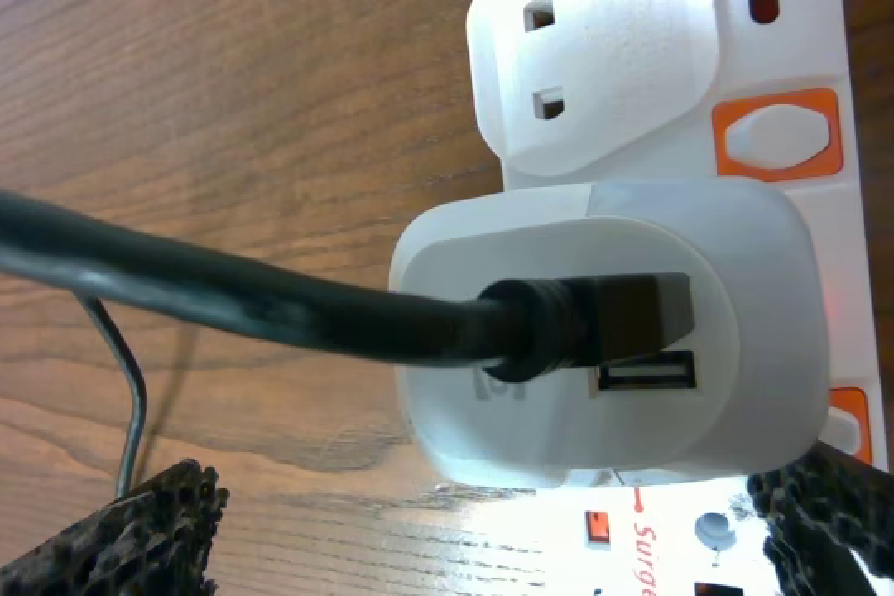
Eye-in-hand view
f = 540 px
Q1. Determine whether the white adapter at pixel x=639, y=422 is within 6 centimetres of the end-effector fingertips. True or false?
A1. True.

